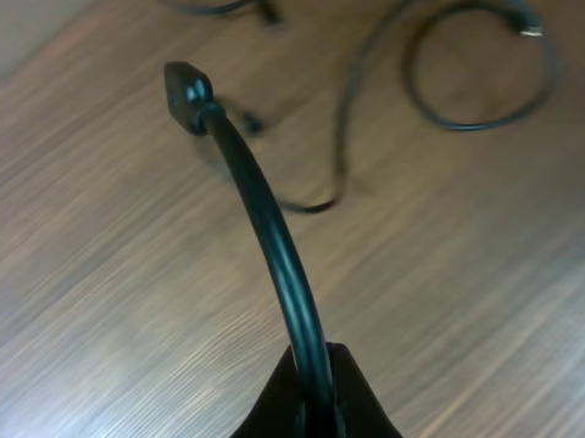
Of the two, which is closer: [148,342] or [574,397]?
[574,397]

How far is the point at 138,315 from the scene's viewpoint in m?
0.336

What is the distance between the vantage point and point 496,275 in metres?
0.296

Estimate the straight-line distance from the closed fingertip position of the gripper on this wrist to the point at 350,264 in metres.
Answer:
0.227

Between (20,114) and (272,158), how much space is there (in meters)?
0.267

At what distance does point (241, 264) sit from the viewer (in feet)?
1.092

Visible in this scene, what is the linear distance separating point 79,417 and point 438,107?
0.392m

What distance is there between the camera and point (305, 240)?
1.081 feet

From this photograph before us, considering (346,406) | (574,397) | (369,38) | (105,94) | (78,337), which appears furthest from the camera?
(105,94)

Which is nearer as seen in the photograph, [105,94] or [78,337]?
[78,337]

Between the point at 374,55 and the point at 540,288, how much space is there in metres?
0.248

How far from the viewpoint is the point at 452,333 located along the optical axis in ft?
0.954

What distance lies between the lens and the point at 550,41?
13.36 inches

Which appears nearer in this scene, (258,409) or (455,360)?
(258,409)

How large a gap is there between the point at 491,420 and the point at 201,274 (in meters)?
0.247

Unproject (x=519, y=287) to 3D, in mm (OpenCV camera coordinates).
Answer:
(175, 53, 291)

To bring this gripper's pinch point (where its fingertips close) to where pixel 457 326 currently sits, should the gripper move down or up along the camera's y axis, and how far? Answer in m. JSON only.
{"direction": "down", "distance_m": 0.047}

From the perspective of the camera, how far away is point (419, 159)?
0.331 metres

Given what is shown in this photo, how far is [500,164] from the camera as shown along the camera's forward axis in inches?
12.52

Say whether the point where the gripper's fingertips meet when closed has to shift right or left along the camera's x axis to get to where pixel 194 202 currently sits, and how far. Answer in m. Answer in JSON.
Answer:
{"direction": "left", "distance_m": 0.092}

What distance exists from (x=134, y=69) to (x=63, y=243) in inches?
7.19

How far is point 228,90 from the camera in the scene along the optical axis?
0.381 m

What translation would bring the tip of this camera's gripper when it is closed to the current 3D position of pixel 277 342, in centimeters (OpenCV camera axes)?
(-1.8, 6.2, 21.7)

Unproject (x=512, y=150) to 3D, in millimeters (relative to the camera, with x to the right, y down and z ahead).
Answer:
(186, -58, 320)

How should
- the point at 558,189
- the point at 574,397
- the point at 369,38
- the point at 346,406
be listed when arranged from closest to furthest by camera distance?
the point at 346,406 → the point at 574,397 → the point at 558,189 → the point at 369,38

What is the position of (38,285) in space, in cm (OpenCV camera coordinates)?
(-22.1, 5.8, 35.9)

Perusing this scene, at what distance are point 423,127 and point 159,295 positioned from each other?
0.879 feet
